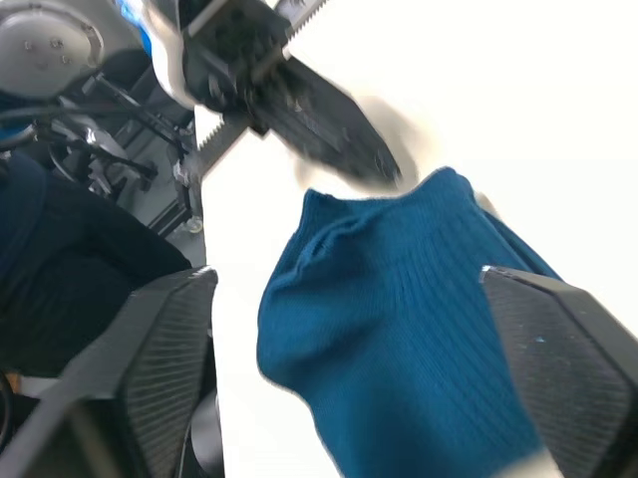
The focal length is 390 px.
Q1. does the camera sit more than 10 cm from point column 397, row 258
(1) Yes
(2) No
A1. (1) Yes

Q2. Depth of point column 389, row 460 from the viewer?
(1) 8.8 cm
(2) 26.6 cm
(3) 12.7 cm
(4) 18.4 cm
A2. (3) 12.7 cm

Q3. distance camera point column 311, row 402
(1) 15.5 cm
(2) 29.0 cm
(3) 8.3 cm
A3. (1) 15.5 cm

